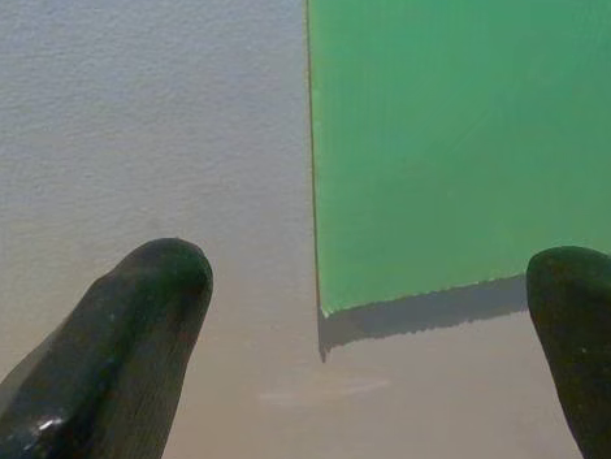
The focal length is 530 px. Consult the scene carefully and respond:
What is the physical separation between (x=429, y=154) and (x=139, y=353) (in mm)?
194

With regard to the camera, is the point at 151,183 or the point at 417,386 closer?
the point at 151,183

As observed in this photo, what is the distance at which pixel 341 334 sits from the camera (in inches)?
12.66

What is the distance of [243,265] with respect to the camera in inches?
10.59

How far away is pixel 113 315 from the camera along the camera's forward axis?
7.2 cm

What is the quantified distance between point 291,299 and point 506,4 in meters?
0.18

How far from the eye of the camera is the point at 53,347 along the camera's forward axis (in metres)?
0.07

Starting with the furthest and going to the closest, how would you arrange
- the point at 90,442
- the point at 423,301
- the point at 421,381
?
the point at 421,381 > the point at 423,301 > the point at 90,442

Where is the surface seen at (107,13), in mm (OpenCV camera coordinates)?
(-69, -76, 186)

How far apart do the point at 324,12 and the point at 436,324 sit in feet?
0.70

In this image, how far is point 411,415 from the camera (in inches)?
15.64

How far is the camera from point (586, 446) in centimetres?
7.8

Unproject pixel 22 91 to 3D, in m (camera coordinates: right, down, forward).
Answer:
(-0.103, -0.050, 0.196)

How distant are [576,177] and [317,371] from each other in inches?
7.50

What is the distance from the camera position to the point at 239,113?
8.55 inches

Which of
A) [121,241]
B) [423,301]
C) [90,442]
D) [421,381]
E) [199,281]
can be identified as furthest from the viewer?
[421,381]

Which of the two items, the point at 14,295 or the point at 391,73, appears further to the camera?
the point at 14,295

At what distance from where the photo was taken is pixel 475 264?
294 mm

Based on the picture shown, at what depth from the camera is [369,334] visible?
12.89 inches

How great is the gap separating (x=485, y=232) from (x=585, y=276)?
0.666 ft

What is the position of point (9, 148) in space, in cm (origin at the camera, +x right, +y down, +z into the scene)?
(-11.4, -3.1, 20.8)

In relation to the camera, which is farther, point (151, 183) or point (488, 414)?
point (488, 414)

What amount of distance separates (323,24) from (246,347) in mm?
187
